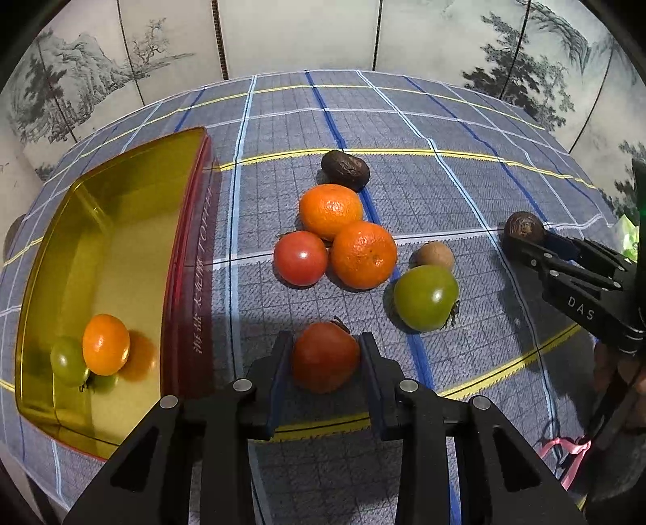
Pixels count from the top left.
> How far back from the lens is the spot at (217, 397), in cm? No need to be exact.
7 centimeters
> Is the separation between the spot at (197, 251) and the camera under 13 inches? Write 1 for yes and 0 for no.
1
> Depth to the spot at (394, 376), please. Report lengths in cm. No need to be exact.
8 centimeters
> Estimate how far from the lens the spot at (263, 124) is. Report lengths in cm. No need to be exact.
25 centimeters
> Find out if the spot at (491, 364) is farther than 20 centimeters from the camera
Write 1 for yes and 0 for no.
0
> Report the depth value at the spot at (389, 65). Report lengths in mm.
596 millimeters
